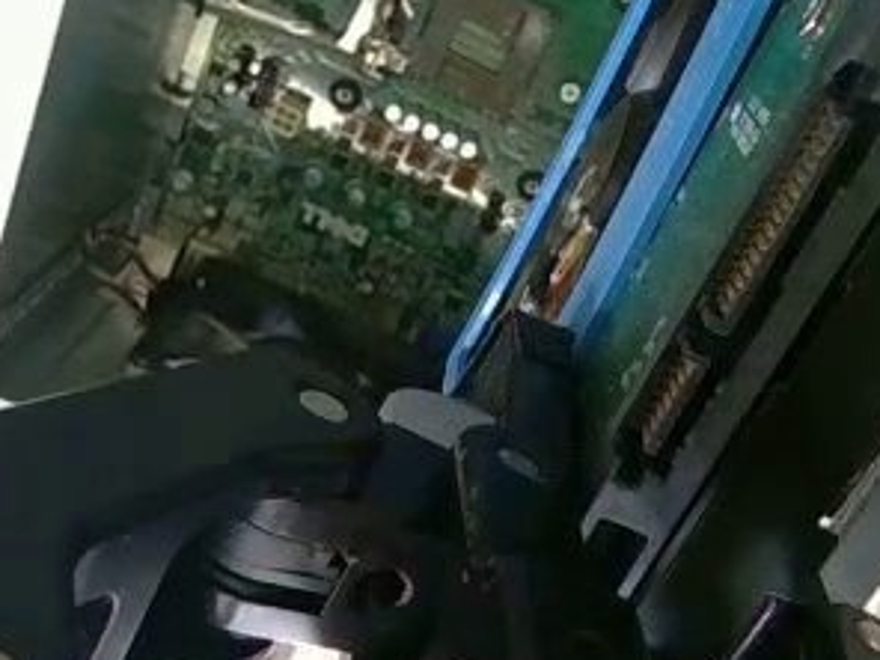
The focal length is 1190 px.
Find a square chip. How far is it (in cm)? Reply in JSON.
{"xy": [486, 37], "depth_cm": 41.2}
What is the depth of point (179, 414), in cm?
10.0
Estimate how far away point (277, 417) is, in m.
0.108
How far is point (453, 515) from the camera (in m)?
0.117
